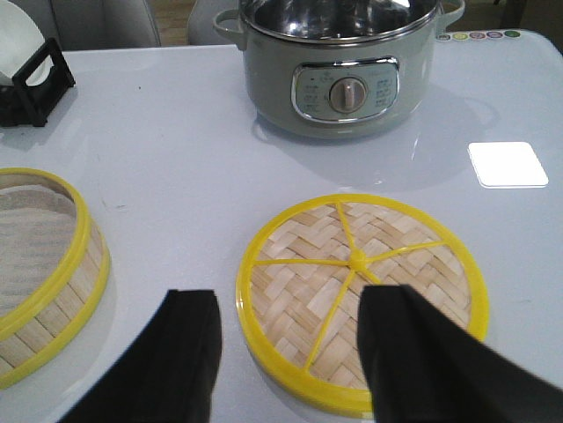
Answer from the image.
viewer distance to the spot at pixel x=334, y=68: 46 cm
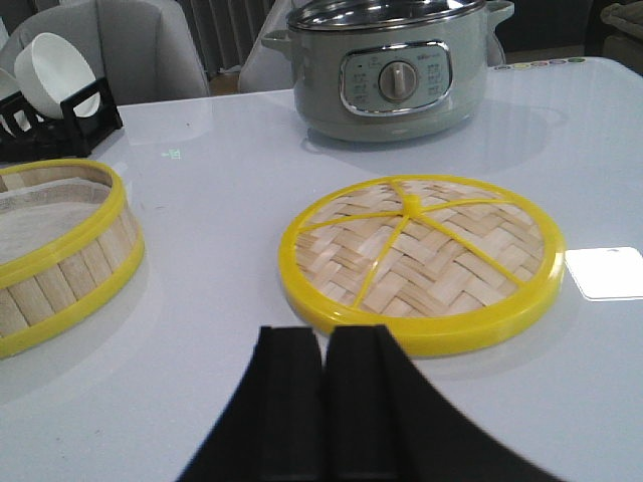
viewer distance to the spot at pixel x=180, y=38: 92 cm
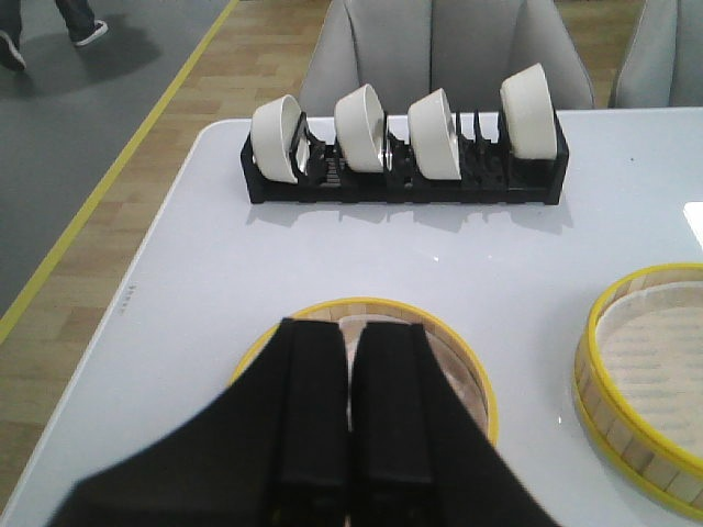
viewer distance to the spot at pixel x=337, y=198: 72 cm
